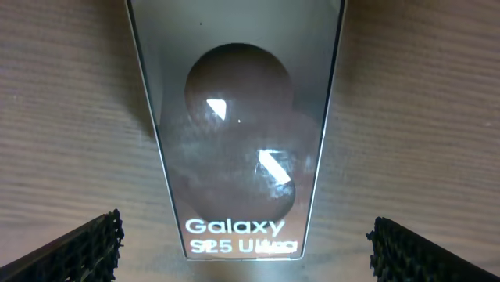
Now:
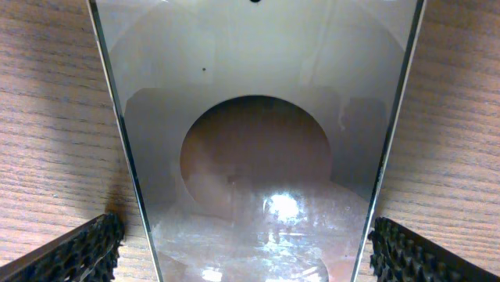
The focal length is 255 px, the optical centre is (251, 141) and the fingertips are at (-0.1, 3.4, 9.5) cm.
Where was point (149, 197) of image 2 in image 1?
[162, 121]
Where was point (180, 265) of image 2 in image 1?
[185, 178]
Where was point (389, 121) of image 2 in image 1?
[332, 58]
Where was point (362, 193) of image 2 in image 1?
[316, 119]
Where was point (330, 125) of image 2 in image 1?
[290, 64]
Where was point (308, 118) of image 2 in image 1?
[275, 62]
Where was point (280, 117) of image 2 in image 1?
[254, 59]
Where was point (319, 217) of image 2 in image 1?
[286, 140]
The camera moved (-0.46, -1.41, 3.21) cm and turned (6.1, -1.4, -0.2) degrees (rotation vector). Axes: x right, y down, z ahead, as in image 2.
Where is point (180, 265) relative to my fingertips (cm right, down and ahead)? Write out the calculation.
Same point in image 1: (185, 178)
Lens distortion: small
Corrected for the turn = (185, 178) rotated by (-6.1, 1.4, 0.2) degrees = (190, 206)
Parallax in y = 206 - 265 = -59 px
Pixels from centre = 206 - 141 = 65 px
Depth = (focal length × move down - pixels from centre × move ahead) / parallax = (255 × (-1.41) - 65 × 3.21) / (-59) = (-359.55 - 208.65) / (-59) = -568.2 / (-59) = 9.6 cm
Right of the camera = (x - centre x) × depth / focal length = (180 - 251) × 9.6 / 255 = -2.7 cm
Down from the camera = (y - centre y) × depth / focal length = (265 - 141) × 9.6 / 255 = 4.7 cm
From the fingertips = (right, down, depth) - fingertips = (-2.7, 4.7, 9.6) - (-0.1, 3.4, 9.5) = (-2.6, 1.3, 0.1) cm
Is that point where the fingertips would close? maybe
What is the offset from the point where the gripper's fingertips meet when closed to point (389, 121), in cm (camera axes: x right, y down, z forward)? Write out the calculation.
Same point in image 1: (332, 58)
Lens distortion: small
Corrected for the turn = (332, 58) rotated by (-6.1, 1.4, 0.2) degrees = (337, 87)
Parallax in x = 337 - 389 = -52 px
Pixels from centre = 337 - 251 = 86 px
Depth = (focal length × move right - pixels from centre × move ahead) / parallax = (255 × (-0.46) - 86 × 3.21) / (-52) = (-117.3 - 276.06) / (-52) = -393.36 / (-52) = 7.6 cm
Right of the camera = (x - centre x) × depth / focal length = (389 - 251) × 7.6 / 255 = 4.1 cm
Down from the camera = (y - centre y) × depth / focal length = (121 - 141) × 7.6 / 255 = -0.6 cm
From the fingertips = (right, down, depth) - fingertips = (4.1, -0.6, 7.6) - (-0.1, 3.4, 9.5) = (4.2, -4.0, -1.9) cm
Is that point where the fingertips would close? no
